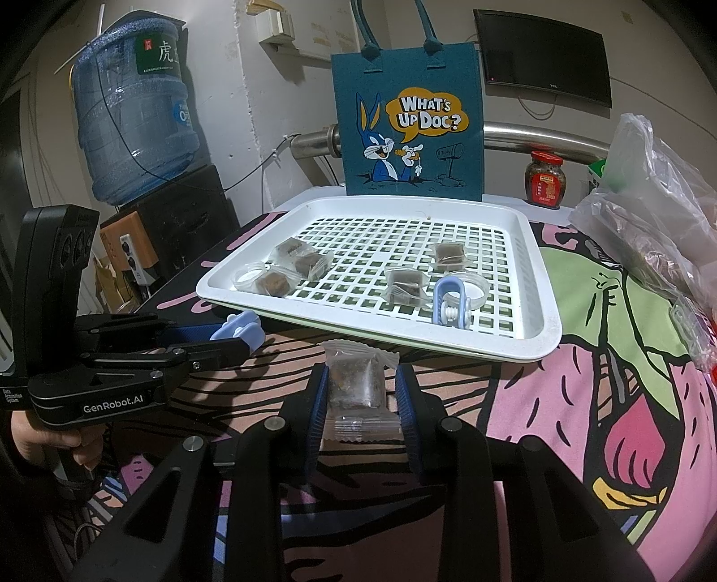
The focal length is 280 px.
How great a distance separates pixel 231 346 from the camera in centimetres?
15.7

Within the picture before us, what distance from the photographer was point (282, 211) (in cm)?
50.7

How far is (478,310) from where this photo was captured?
0.659ft

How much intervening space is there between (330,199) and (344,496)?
1.253 feet

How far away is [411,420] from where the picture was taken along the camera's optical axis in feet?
0.268

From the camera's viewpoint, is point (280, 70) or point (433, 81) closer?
point (433, 81)

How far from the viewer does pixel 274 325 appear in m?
0.236

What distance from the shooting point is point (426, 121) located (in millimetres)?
385

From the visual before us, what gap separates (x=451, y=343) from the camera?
0.487ft

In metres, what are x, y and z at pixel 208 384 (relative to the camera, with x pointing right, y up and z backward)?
(-0.121, -0.067, -0.188)

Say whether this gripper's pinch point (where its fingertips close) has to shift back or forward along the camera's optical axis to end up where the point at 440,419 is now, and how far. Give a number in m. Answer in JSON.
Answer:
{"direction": "back", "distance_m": 0.051}

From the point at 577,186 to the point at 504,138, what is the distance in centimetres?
130.1

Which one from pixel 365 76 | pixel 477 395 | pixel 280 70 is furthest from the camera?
pixel 280 70

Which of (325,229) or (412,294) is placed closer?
(412,294)

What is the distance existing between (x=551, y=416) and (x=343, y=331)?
0.148 meters

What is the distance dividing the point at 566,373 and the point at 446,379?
0.092 metres

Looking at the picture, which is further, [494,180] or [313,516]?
[494,180]

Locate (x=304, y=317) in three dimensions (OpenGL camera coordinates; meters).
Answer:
(-0.038, -0.011, -0.182)

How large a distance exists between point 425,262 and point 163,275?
0.452 meters

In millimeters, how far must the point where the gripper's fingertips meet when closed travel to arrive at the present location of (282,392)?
79

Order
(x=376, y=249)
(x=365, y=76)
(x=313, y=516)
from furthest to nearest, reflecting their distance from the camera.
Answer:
(x=365, y=76)
(x=376, y=249)
(x=313, y=516)

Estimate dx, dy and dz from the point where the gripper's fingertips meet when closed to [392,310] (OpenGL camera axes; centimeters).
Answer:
(2.4, 2.8, -8.5)

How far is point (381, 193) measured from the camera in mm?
487

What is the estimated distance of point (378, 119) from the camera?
1.346 ft

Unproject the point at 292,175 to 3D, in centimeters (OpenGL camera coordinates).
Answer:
(-16.3, 29.9, -59.9)

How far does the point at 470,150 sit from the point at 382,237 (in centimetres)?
23.6

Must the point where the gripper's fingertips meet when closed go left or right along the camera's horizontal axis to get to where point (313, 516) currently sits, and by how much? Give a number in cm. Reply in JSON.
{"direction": "left", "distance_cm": 2.5}
